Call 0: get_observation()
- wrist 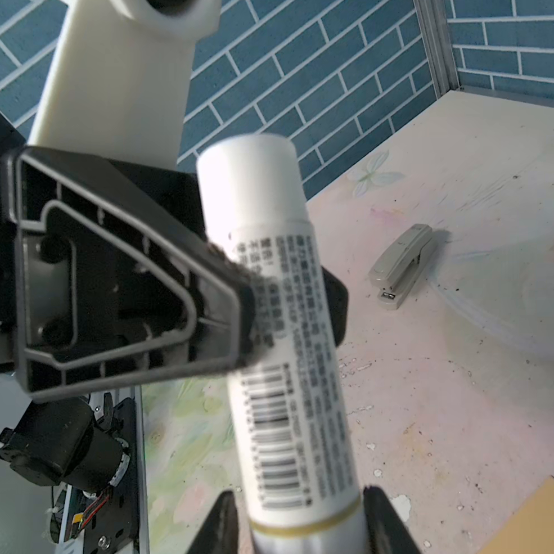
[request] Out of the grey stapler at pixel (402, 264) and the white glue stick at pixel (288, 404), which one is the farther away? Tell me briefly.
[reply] The grey stapler, by depth.
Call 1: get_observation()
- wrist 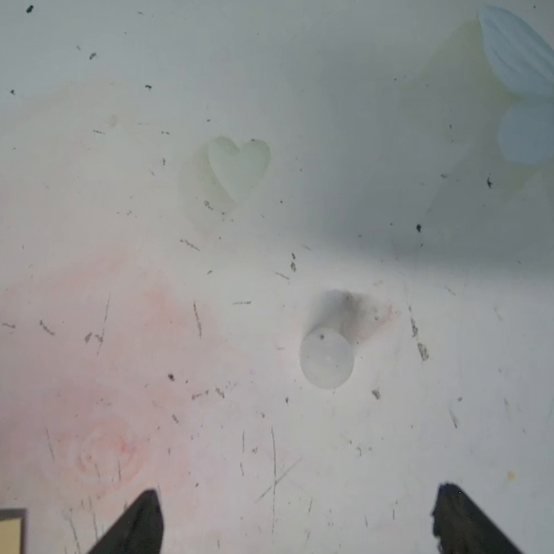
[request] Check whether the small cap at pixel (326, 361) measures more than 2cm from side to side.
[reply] Yes.
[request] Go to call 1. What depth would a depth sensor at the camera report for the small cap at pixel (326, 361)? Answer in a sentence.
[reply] It's about 19.9cm away.
